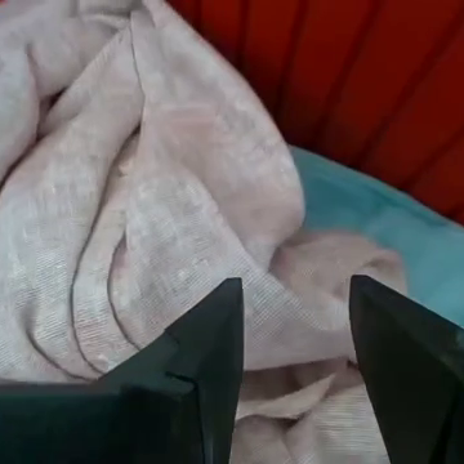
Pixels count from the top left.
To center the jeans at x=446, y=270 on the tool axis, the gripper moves 9.7 cm to the right and 4.5 cm down.
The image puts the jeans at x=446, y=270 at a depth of 23.0 cm.
